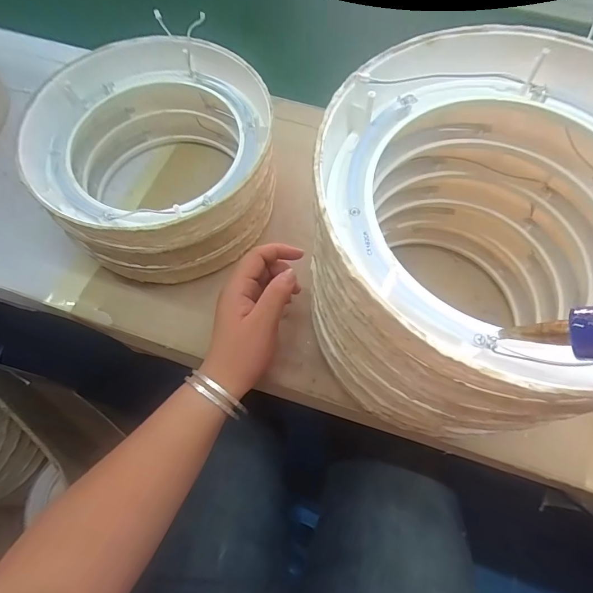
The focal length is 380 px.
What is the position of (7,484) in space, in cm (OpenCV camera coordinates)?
(-47.4, 30.9, 62.9)

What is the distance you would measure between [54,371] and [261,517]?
0.853 m

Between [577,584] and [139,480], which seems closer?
[139,480]

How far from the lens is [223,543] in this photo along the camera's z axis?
0.360 meters

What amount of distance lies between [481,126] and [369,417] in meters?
0.237

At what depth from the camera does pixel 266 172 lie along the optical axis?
1.118ft

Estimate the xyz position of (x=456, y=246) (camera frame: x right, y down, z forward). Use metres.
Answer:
(0.157, -0.049, 0.373)

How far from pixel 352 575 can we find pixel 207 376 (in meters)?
0.265

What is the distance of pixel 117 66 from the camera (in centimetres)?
35.3

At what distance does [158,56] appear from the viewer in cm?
35.8

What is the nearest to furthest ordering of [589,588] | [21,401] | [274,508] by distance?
1. [274,508]
2. [21,401]
3. [589,588]

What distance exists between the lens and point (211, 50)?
1.142 feet

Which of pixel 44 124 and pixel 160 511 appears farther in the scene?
pixel 44 124

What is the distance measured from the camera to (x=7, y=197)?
0.482m

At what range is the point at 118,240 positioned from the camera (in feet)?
0.973

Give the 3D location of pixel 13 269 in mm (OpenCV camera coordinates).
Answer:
(-426, -41, 583)

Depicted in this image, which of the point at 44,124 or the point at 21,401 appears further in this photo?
the point at 21,401

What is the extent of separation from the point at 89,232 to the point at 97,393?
105.5 centimetres

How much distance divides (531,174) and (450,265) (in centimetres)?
12.2

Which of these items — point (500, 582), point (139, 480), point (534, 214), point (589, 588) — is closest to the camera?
point (139, 480)

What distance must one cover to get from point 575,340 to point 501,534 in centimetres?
102.7

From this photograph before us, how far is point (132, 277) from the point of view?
1.171 feet

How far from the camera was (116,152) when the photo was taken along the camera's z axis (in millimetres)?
396
